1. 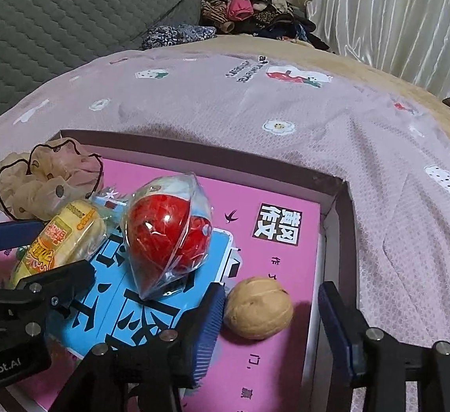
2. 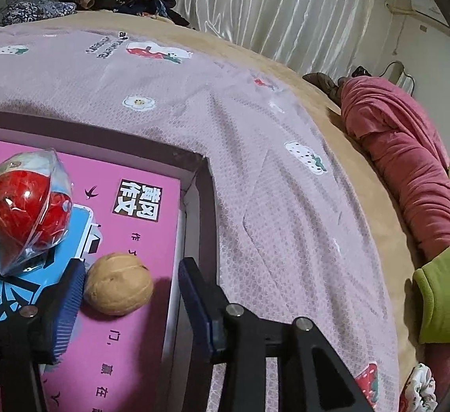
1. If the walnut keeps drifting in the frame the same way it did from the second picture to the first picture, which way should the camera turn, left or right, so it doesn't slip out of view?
right
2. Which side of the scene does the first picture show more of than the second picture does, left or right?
left
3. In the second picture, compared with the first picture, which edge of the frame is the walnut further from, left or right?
right
